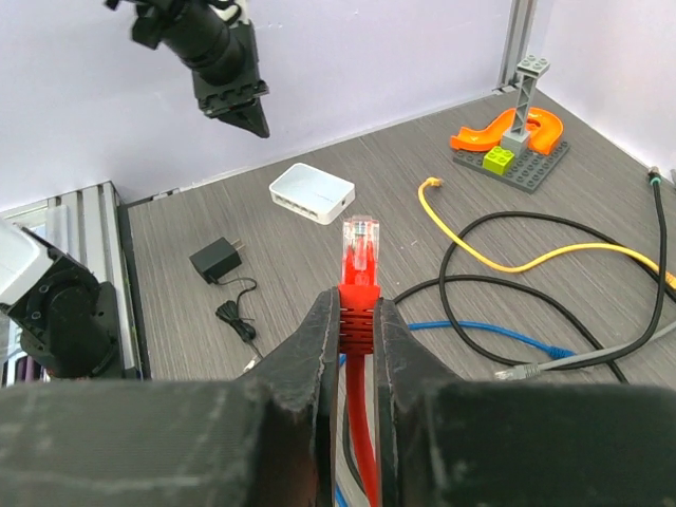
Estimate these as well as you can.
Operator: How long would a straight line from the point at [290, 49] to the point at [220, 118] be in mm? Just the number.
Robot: 225
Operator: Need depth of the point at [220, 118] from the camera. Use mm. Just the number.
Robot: 521
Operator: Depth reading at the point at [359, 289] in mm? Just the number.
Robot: 140
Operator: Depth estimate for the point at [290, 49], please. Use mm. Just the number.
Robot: 677
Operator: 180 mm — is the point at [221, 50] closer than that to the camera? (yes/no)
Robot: No
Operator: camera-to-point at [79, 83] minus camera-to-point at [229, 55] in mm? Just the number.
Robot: 145
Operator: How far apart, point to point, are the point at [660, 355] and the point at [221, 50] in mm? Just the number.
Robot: 535
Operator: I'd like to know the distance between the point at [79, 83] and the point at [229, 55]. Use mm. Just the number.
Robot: 269
